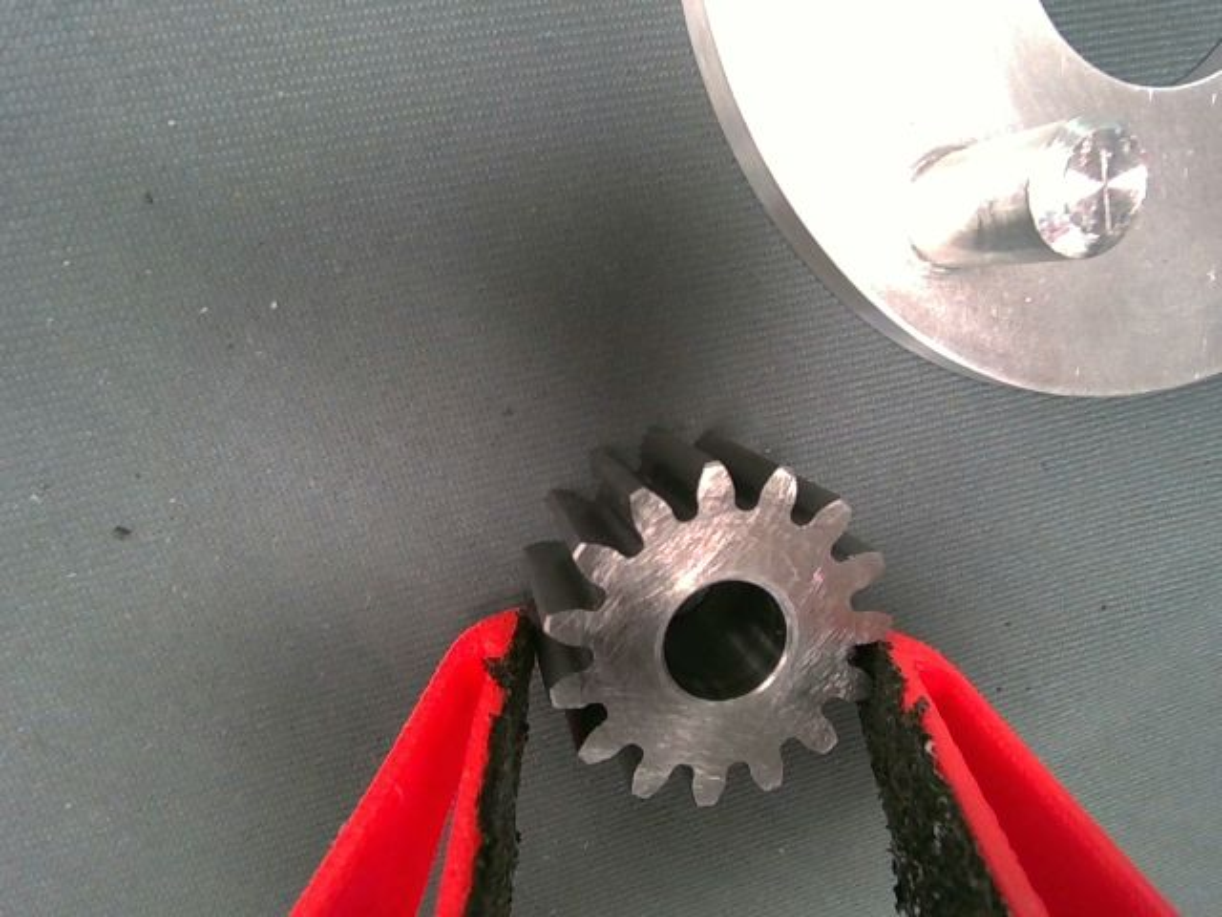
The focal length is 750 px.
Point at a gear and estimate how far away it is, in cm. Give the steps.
Pixel: (694, 663)
Edge pixels: (688, 445), (732, 763)
Size in the image = √((732 − 688)² + (763 − 445)²) = 321 px
True size ≈ 3.8 cm
Distance from the camera = focal length × true size ÷ size in the image = 750 × 3.8 ÷ 321 = 8.9 cm
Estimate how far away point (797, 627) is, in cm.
8.4
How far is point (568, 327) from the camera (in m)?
0.10
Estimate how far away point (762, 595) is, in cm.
8.6
